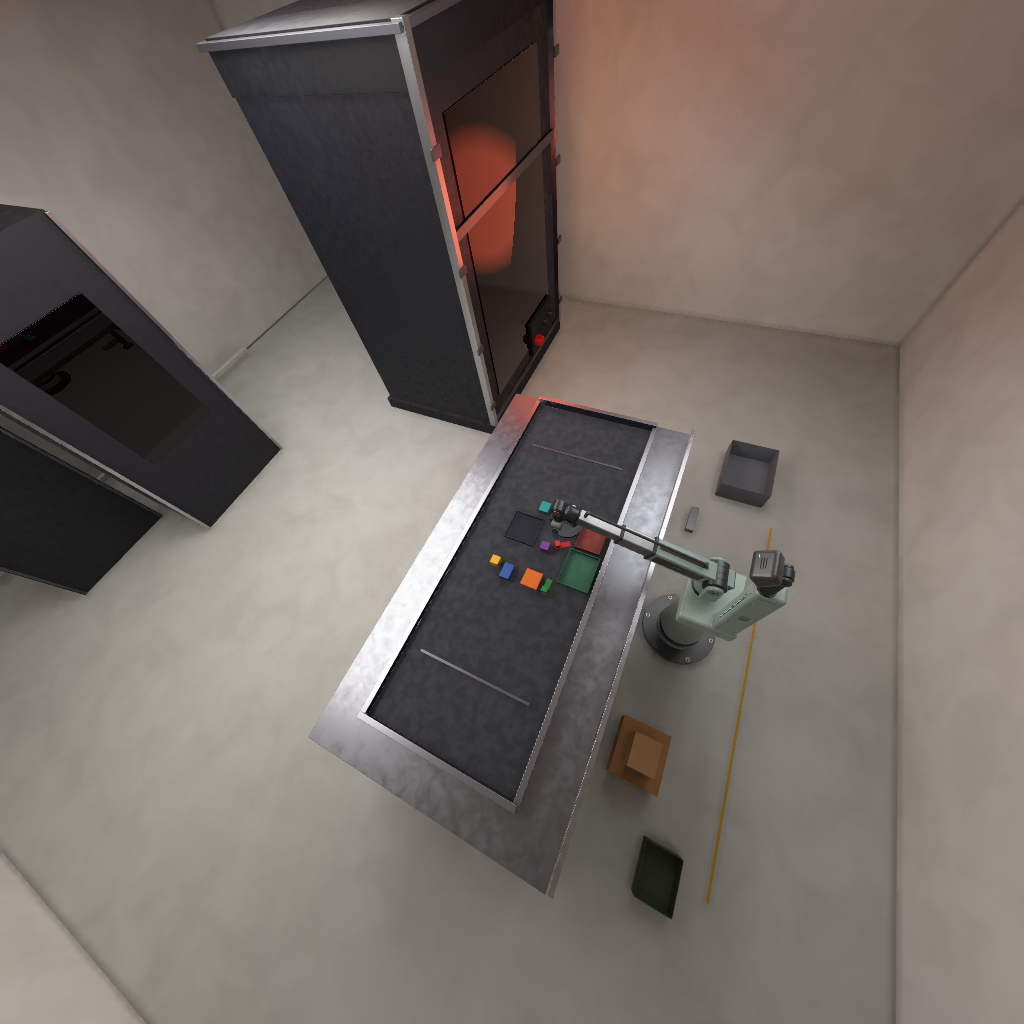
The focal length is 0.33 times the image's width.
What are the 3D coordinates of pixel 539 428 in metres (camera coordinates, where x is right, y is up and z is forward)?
(0.197, 0.599, 2.756)

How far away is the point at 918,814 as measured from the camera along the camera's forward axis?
1.997 meters

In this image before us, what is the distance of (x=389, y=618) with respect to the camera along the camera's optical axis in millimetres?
2206

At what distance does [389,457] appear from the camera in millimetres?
3894

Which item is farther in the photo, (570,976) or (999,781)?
(570,976)

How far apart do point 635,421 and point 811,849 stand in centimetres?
262.5

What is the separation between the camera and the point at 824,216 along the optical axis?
3.270 meters

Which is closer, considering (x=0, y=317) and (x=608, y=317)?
(x=0, y=317)

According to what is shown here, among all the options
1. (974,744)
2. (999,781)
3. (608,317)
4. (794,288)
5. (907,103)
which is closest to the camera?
(999,781)

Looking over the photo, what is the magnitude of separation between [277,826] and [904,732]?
385.7 cm

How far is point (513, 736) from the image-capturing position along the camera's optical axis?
1.816 metres

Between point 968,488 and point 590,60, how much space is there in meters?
4.197

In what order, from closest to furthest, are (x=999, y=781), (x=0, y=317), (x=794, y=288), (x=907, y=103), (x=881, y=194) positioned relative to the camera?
(x=999, y=781) < (x=0, y=317) < (x=907, y=103) < (x=881, y=194) < (x=794, y=288)

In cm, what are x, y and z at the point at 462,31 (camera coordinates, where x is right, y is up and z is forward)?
(-25.4, 246.2, 196.9)

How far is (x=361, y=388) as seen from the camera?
4.486m

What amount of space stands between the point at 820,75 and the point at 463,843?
5.615 metres

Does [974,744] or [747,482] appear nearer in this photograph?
[974,744]

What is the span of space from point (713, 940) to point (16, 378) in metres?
5.093

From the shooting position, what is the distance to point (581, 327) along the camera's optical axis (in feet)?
14.919

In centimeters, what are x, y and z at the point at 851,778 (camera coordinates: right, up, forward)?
(195.9, -153.7, 221.7)

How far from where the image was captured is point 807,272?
3.630m

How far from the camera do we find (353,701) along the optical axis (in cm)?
200.4

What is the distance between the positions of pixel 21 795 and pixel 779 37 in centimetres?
748.3
